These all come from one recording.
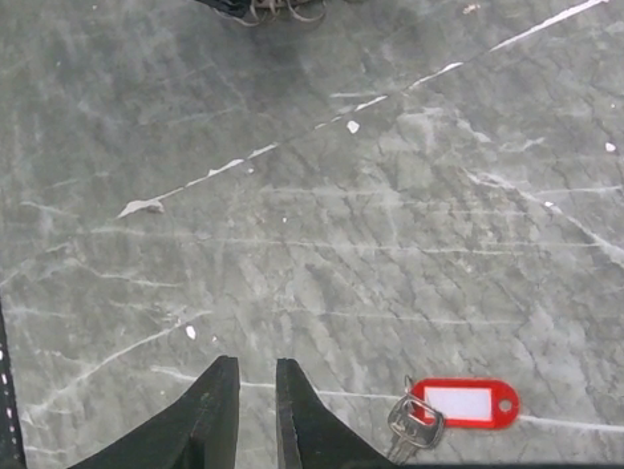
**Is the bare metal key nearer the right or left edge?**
right

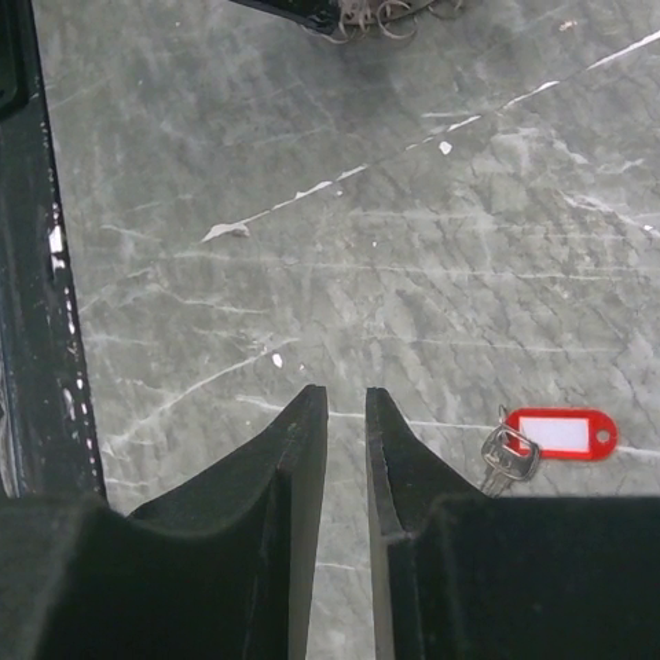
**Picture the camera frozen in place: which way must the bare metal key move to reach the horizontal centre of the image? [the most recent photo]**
left

